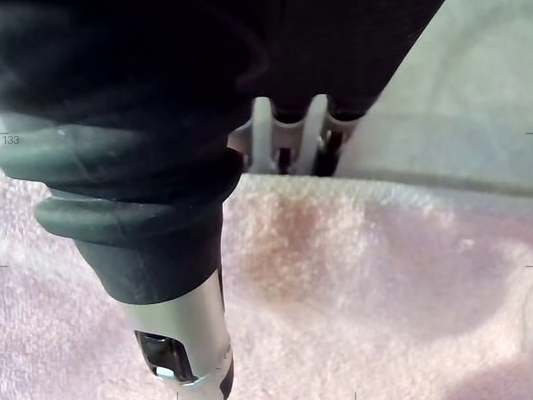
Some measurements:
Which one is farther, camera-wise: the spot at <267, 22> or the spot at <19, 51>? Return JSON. {"estimate": "spot at <267, 22>"}
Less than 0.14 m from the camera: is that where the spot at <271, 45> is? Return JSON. {"estimate": true}
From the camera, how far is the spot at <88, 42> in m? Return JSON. {"estimate_m": 0.043}
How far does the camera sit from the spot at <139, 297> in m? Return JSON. {"estimate_m": 0.071}
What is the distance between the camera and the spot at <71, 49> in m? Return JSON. {"estimate_m": 0.042}
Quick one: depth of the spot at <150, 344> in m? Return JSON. {"estimate_m": 0.076}
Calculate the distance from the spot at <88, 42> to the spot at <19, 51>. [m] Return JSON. {"estimate_m": 0.011}
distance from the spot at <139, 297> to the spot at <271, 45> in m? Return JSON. {"estimate_m": 0.073}
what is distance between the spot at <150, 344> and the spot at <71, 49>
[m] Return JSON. {"estimate_m": 0.074}
